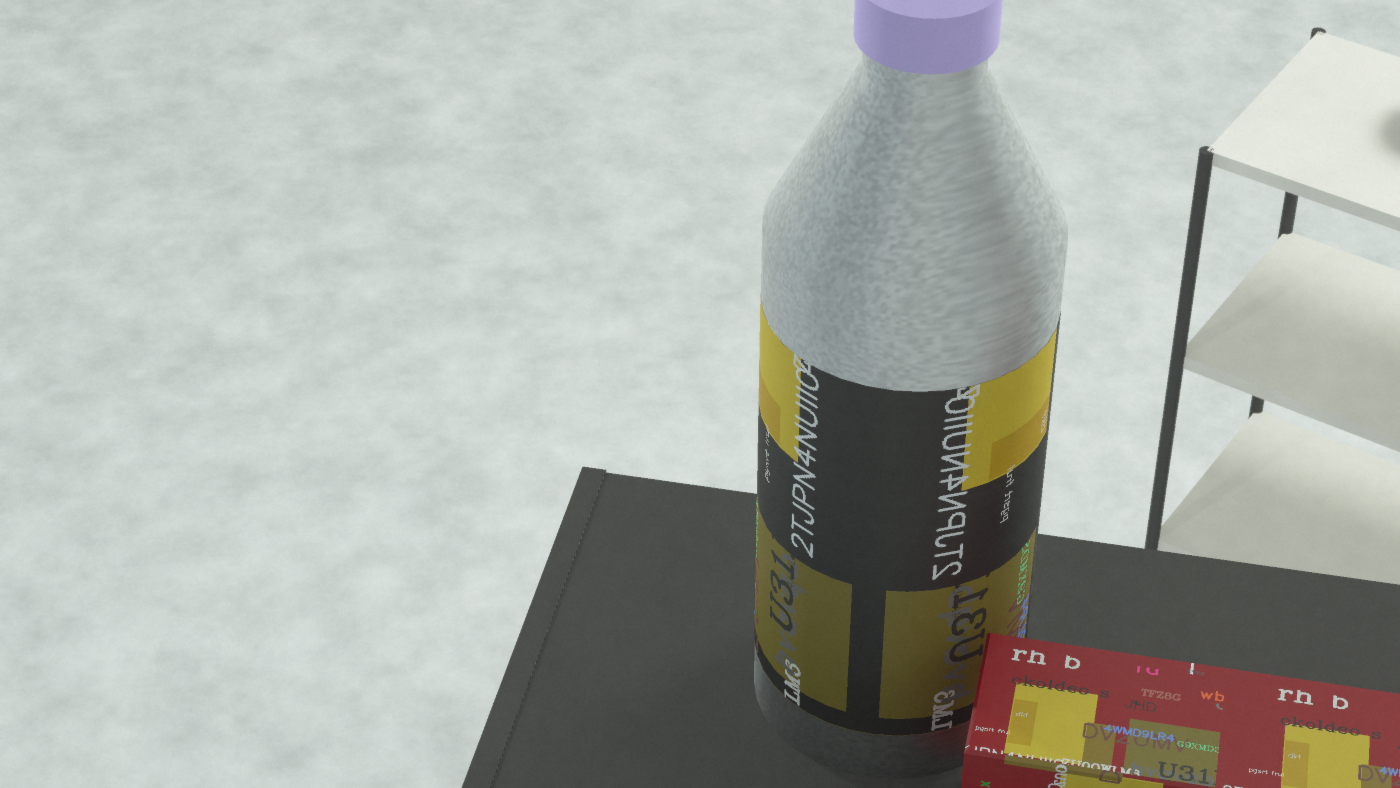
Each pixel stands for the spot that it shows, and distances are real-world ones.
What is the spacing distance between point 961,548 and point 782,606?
0.050 metres

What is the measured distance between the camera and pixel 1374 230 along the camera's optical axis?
3147mm

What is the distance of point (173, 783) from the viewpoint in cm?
249.8

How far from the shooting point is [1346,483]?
6.692ft

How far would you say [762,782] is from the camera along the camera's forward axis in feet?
2.182

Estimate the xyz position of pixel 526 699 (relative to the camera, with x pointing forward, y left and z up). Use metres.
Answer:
(0.686, 0.043, -0.075)

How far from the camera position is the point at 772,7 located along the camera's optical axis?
11.529 ft

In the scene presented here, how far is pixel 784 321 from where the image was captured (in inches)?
23.56

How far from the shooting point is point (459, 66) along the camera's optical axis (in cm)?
340.8

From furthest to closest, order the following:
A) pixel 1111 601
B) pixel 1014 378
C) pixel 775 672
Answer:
pixel 1111 601 > pixel 775 672 > pixel 1014 378

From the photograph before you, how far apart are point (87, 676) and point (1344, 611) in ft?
6.689

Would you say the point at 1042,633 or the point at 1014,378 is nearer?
the point at 1014,378

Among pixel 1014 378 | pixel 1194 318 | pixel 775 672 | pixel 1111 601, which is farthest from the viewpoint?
pixel 1194 318

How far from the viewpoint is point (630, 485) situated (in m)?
0.748

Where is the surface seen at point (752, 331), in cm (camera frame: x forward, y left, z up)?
(300.4, -5.6, 6.7)

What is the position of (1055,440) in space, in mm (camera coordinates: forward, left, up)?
(2864, -364, -48)

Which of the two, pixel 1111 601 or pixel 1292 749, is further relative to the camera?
pixel 1111 601

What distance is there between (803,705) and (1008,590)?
0.058m

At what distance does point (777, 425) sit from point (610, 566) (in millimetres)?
118

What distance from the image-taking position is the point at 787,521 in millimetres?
632

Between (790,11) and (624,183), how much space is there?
16.73 inches

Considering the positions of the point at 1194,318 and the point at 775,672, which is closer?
the point at 775,672

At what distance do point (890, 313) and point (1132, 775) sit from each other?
4.54 inches
